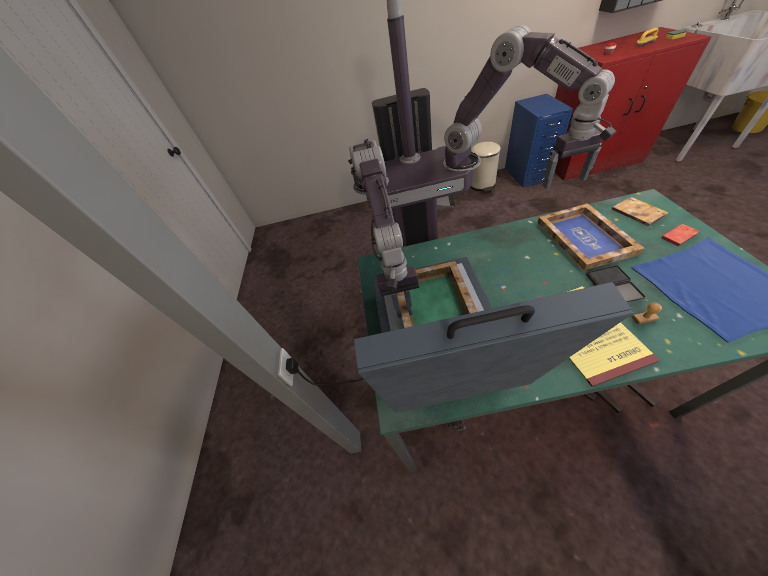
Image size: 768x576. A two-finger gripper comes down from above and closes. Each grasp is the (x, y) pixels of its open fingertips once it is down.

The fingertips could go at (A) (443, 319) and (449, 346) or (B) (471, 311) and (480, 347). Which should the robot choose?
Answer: B

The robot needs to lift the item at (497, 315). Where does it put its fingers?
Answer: [[492, 349], [497, 301]]

